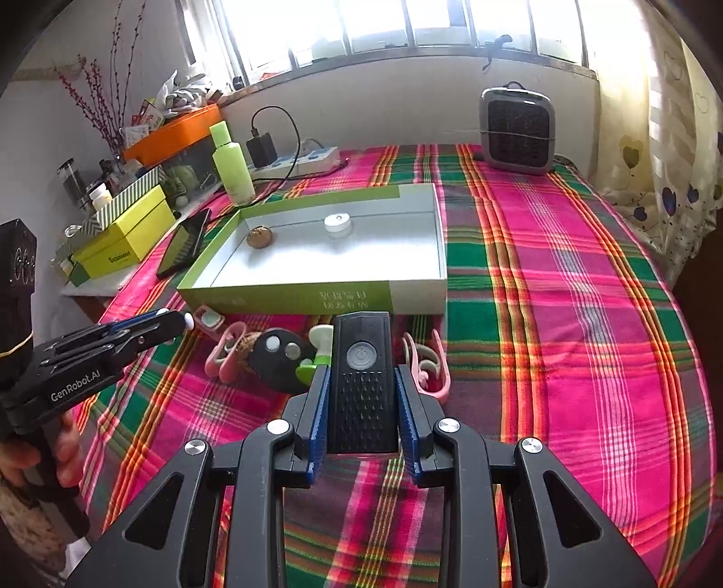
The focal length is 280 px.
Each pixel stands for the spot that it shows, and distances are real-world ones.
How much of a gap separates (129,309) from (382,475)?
38.8 cm

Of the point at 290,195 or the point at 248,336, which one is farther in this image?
the point at 290,195

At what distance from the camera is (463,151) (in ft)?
1.414

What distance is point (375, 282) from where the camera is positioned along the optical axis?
0.180 meters

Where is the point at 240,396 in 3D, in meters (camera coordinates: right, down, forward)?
(-0.085, 0.067, 0.178)

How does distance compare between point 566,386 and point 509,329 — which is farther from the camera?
point 509,329

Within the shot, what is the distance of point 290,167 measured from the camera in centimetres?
46.0

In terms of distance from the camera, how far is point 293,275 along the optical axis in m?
0.258

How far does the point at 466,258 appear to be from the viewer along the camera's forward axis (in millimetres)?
230

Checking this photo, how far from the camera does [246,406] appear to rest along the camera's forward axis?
0.564 ft

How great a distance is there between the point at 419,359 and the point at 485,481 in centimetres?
10.9

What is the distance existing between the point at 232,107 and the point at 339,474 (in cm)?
81.1

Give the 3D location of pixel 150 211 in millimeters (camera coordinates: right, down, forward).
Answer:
(-416, -184, 415)

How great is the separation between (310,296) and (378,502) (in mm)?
145

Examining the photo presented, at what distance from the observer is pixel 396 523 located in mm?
108

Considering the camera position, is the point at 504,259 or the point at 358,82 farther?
the point at 358,82

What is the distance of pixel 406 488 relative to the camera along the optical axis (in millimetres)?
121

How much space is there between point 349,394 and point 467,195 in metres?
0.289

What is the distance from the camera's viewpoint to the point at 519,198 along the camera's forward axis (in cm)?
28.7

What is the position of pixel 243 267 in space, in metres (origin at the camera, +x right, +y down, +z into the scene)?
(-0.127, -0.040, 0.286)

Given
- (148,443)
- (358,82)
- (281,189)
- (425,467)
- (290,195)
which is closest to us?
(425,467)

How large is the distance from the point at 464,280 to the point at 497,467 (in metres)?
0.169

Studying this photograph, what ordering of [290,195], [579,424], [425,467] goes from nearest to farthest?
[425,467] < [579,424] < [290,195]
